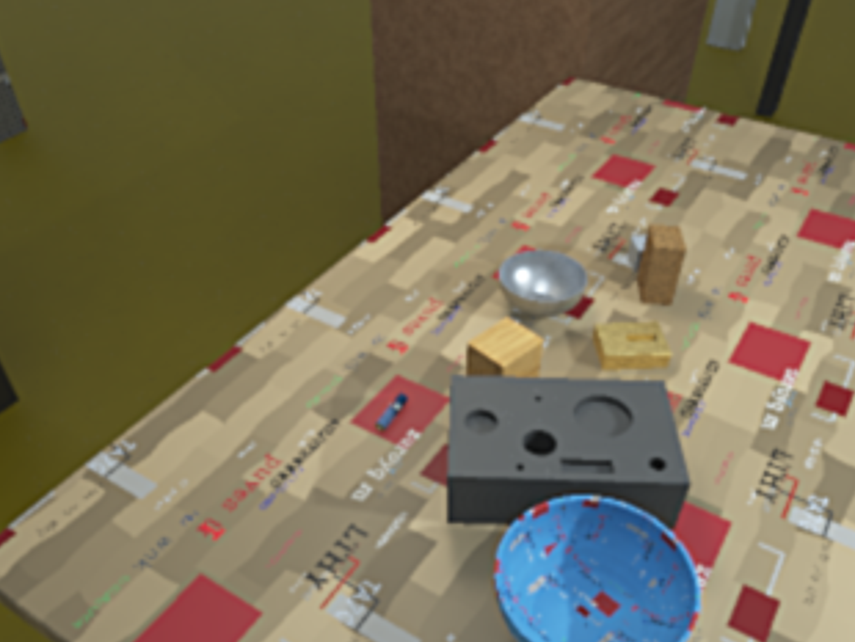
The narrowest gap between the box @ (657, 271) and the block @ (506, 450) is 184 millimeters.
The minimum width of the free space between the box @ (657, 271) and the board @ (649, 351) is 52 millimeters.
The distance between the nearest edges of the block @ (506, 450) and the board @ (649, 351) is 76 millimeters.
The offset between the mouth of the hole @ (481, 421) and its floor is 8 millimeters.
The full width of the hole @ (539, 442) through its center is 28 millimeters.
